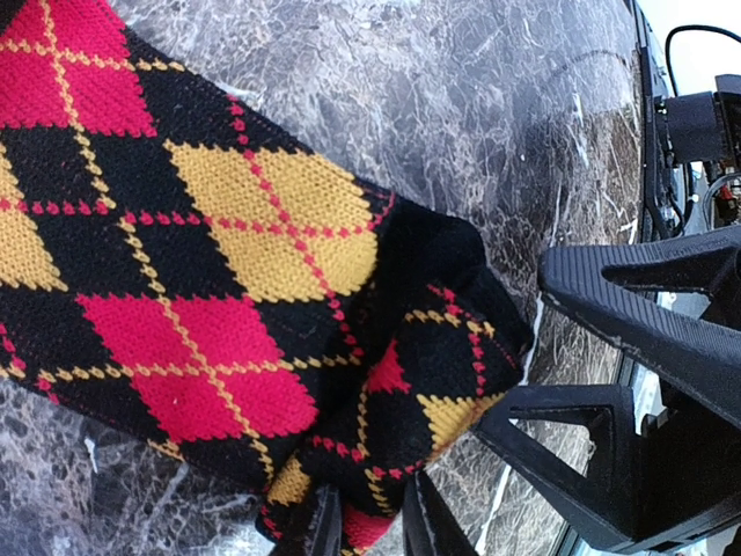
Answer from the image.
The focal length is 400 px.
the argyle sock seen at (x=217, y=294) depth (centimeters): 8.0
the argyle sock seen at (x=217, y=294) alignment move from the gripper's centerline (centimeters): left: 3.3 and up: 5.2
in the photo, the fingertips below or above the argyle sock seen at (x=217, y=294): below
